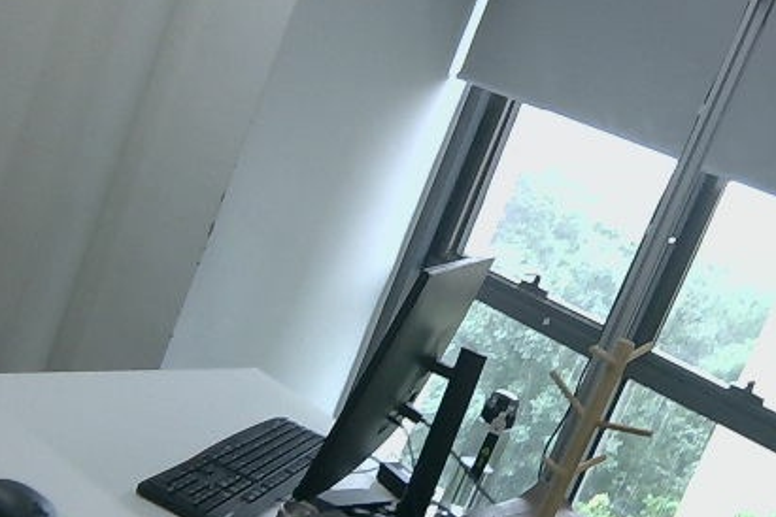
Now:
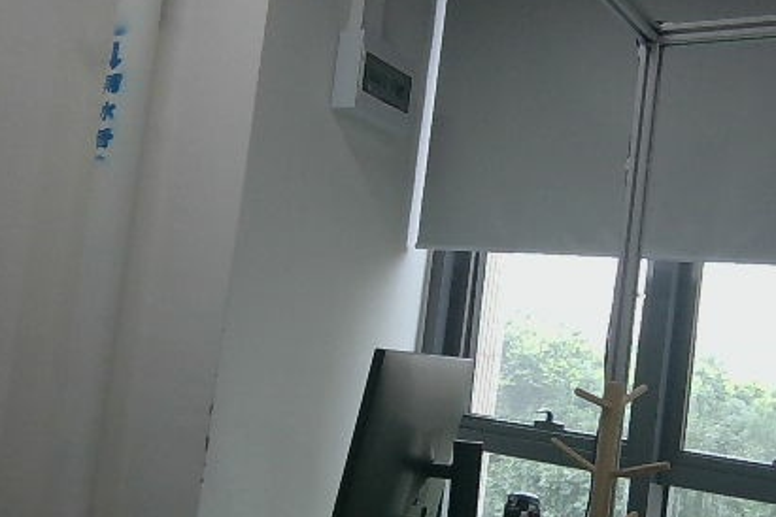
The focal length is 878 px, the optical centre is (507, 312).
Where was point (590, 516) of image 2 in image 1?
[566, 450]
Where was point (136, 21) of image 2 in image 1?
out of view
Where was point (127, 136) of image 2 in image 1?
out of view
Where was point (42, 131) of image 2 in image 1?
out of view
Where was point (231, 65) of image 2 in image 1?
out of view
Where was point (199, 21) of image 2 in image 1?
out of view
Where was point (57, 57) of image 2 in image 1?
out of view
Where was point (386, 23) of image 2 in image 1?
out of view
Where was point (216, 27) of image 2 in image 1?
out of view
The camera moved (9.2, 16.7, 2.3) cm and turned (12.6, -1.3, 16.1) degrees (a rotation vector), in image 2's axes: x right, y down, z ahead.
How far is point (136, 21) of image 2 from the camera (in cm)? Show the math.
In image 1: out of view, so can't triangulate
Depth by eye ≈ 247.6 cm
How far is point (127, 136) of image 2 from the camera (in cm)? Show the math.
In image 1: out of view, so can't triangulate
Depth by eye ≈ 247.0 cm
